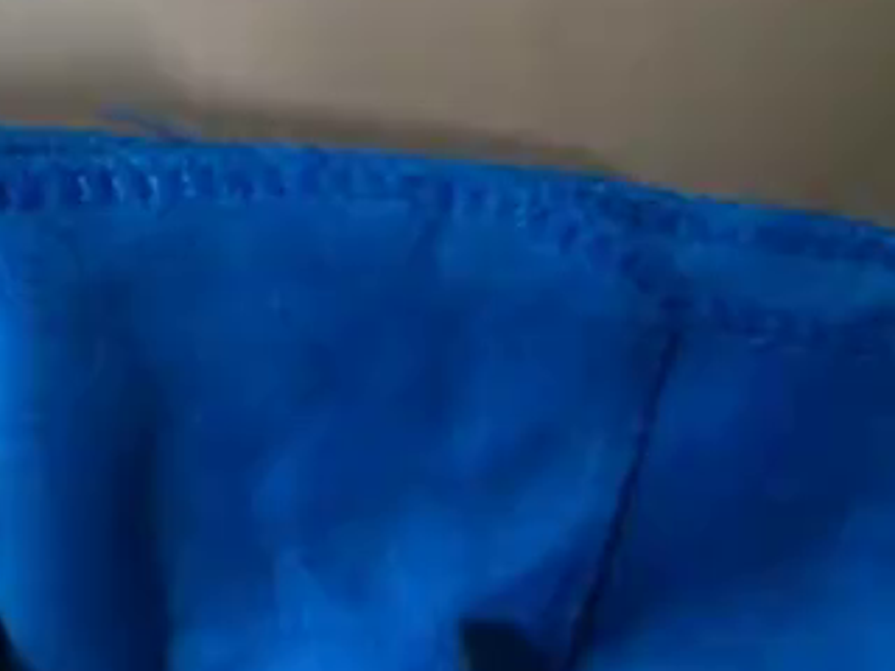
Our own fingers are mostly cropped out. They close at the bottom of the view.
To point the jaws dead-on at the blue cloth at (244, 417), how much should they move horizontally and vertically in the gripper frame?
[1] right: 0.2 cm; down: 3.8 cm [2] right: 0.2 cm; up: 3.8 cm

[2]

